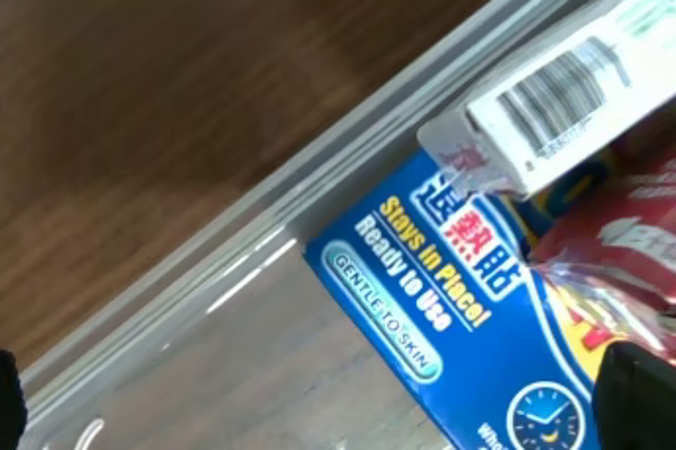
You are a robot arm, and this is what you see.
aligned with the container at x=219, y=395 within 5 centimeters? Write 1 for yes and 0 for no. 0
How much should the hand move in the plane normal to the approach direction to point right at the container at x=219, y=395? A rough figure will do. left 1 inch and down 3 inches
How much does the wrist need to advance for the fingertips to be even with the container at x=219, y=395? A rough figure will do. 3 inches
